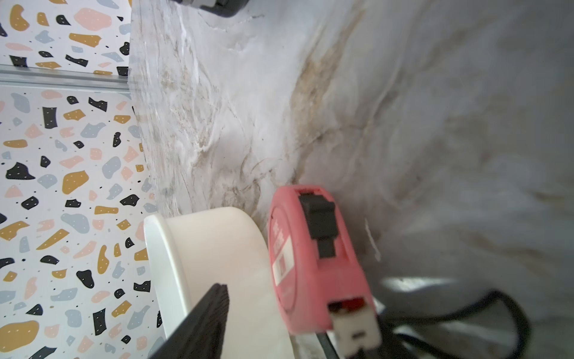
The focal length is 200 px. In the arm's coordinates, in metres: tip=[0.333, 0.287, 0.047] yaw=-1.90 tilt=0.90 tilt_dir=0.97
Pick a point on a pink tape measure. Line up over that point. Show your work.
Pink tape measure: at (313, 264)
Spot straight below the gripper: (325, 265)
Gap right in the picture ~ 0.022 m (measured parallel to the ground, though from here the point appears left of the landing spot)
Gap up in the picture ~ 0.030 m
Picture right, in the arm's axes = (cos(yaw), sin(yaw)) = (cos(-1.90), sin(-1.90)) = (-0.323, -0.946)
Picture up, in the arm's axes = (-sin(yaw), cos(yaw)) = (0.946, -0.323)
Move = gap right * picture right + gap up * picture up = 0.022 * (-0.323, -0.946) + 0.030 * (0.946, -0.323) = (0.021, -0.031) m
Target = tip + move = (0.333, 0.287) + (0.021, -0.031) = (0.354, 0.256) m
Length of the move = sqrt(0.021**2 + (-0.031)**2) = 0.037 m
Lined up to begin with (within 0.02 m)? 0.037 >= 0.02, so no
